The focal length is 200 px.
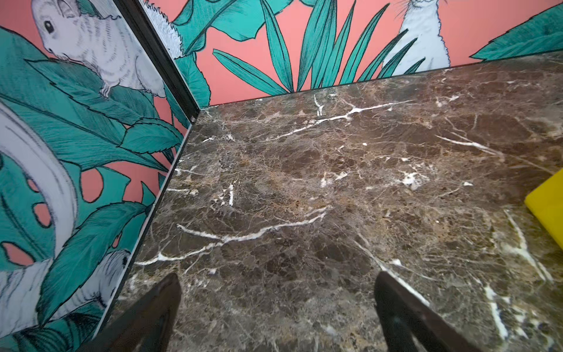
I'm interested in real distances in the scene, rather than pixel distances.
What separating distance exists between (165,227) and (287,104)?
31.8 centimetres

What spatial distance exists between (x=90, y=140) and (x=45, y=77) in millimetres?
85

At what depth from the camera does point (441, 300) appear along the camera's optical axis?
192 mm

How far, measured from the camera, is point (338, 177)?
29.9cm

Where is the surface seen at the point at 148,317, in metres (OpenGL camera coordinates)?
(-0.046, -0.049, -0.071)

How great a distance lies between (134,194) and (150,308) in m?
0.362

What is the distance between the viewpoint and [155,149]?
1.382 ft

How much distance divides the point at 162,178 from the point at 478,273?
1.700 ft

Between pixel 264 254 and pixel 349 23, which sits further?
pixel 349 23

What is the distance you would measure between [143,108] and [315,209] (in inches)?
15.12

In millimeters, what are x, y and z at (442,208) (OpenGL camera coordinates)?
(205, -44, -242)

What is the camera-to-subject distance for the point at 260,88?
49.2 centimetres

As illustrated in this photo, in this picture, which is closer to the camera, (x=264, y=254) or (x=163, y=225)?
(x=264, y=254)

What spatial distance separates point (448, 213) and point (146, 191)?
1.602 ft

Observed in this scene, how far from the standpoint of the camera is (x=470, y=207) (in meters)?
0.236

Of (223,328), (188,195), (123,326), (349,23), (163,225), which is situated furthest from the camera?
(349,23)

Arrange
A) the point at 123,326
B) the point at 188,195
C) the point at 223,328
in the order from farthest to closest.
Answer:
the point at 188,195 → the point at 223,328 → the point at 123,326

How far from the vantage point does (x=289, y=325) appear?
20.6 cm

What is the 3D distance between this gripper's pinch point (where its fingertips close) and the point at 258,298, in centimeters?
15.9

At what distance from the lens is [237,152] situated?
377mm

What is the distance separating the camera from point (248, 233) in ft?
0.903

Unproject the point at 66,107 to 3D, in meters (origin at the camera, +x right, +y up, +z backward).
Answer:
(-0.289, 0.080, -0.271)

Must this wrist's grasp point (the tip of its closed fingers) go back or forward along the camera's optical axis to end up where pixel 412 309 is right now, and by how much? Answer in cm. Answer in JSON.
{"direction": "back", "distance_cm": 2.3}

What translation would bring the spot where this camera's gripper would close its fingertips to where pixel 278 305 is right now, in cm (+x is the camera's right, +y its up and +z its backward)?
(0.3, -8.9, -12.4)

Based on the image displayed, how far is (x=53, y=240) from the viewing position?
24.6 centimetres

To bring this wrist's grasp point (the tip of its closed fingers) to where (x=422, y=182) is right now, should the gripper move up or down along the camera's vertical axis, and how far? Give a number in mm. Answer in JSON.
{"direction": "up", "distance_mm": 36}

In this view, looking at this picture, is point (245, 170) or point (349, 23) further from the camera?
point (349, 23)
